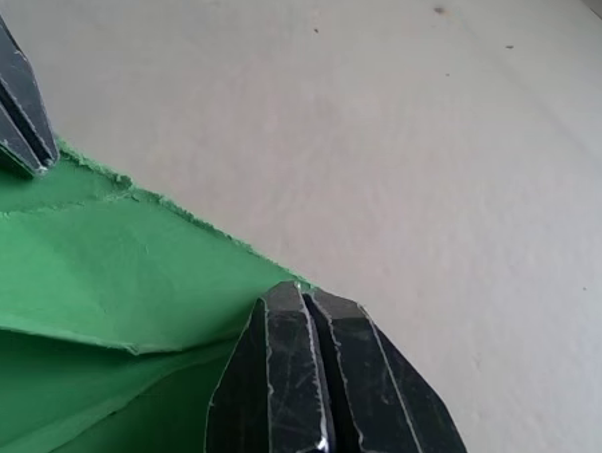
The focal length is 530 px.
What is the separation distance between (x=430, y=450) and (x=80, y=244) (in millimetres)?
73

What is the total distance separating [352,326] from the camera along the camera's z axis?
0.08 m

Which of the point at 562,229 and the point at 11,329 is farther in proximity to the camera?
the point at 562,229

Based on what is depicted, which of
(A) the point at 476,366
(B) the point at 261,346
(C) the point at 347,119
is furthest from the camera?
(C) the point at 347,119

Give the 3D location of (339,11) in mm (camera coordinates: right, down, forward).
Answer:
(10, -59, 146)

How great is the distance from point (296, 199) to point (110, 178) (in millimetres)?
40

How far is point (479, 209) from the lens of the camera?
0.12 meters

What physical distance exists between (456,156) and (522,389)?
0.184ft

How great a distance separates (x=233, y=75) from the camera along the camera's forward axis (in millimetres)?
131

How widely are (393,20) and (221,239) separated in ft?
0.27

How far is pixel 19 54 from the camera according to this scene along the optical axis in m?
0.10

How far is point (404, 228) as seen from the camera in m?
0.12

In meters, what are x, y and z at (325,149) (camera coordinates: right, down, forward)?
(0.006, -0.018, 0.126)

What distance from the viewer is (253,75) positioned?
0.13m

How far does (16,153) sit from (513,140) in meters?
0.12

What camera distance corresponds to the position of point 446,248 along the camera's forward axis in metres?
0.12

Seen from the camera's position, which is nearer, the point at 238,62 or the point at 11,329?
the point at 11,329

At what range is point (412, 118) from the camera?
13.4 centimetres

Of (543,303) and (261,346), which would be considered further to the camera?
(543,303)

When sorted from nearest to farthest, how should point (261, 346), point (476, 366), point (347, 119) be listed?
point (261, 346) → point (476, 366) → point (347, 119)

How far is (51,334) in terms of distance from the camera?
84mm

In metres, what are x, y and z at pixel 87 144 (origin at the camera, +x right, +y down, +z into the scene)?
(-0.047, -0.018, 0.113)

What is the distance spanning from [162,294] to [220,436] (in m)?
0.04
